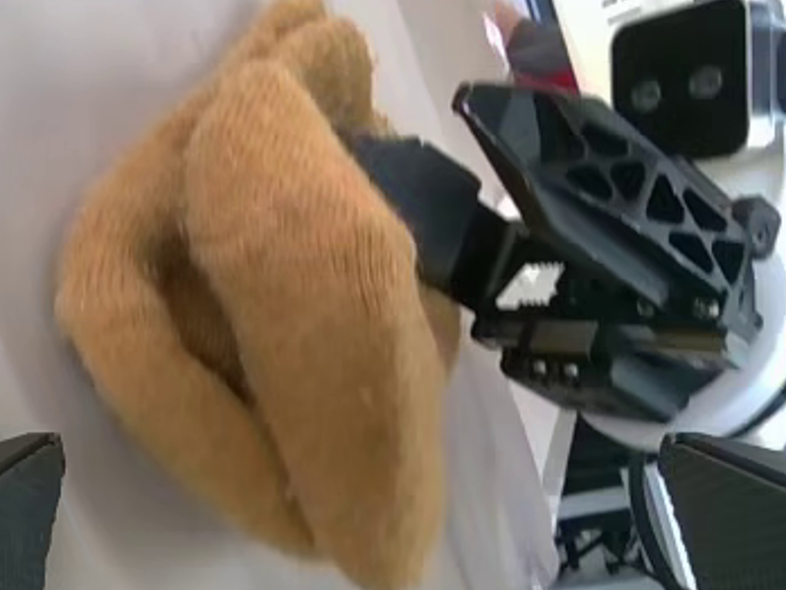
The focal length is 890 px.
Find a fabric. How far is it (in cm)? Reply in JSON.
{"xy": [251, 320], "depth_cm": 11.5}
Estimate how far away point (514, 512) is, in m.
0.307
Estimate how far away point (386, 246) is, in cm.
10.8
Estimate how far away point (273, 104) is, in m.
0.124
